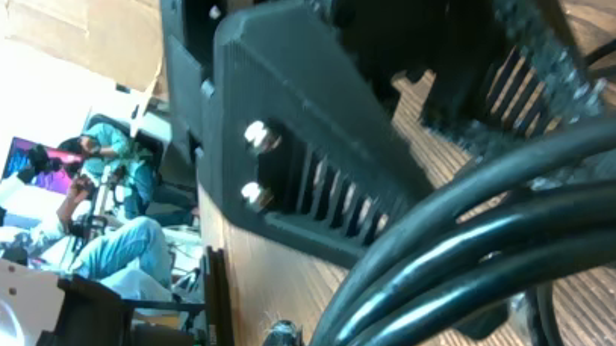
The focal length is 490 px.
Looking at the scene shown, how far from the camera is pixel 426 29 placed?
0.144m

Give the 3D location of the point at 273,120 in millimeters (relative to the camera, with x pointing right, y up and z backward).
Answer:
(-7, 11, -105)

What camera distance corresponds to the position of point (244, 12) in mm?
97

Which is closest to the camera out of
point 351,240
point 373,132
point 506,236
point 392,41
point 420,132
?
point 506,236

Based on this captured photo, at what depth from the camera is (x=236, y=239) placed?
1.790 feet

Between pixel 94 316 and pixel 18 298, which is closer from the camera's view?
pixel 18 298

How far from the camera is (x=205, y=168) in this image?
13.6cm

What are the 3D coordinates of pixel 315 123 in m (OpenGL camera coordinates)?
(0.002, 0.010, -0.097)

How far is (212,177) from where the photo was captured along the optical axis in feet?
0.429

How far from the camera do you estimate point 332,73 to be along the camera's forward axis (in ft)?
0.320

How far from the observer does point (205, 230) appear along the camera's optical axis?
2.227 ft

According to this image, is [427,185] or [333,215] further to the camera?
[333,215]

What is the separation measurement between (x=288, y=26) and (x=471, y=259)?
59 mm

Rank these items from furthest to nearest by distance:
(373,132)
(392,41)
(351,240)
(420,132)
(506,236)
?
1. (420,132)
2. (392,41)
3. (351,240)
4. (373,132)
5. (506,236)

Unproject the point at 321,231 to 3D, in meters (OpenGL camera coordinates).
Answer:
(0.003, -0.014, -0.121)

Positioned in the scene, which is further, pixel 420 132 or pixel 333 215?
pixel 420 132

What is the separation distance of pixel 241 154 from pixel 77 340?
1.053 feet

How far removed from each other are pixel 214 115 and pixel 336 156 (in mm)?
35

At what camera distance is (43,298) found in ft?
1.181

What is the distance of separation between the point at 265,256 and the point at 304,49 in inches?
14.89

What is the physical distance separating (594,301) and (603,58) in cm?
10.2

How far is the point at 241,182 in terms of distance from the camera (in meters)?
0.122

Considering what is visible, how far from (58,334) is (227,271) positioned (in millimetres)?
202
